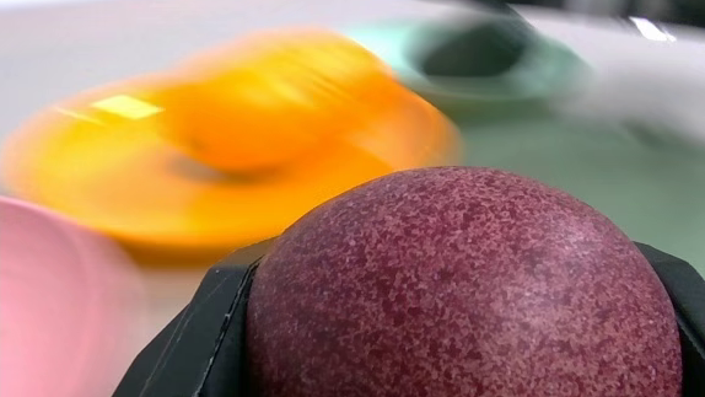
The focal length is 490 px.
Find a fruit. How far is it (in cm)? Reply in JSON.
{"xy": [463, 339], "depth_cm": 5.7}
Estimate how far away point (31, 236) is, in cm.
17.2
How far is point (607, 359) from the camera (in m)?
0.059
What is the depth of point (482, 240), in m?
0.063
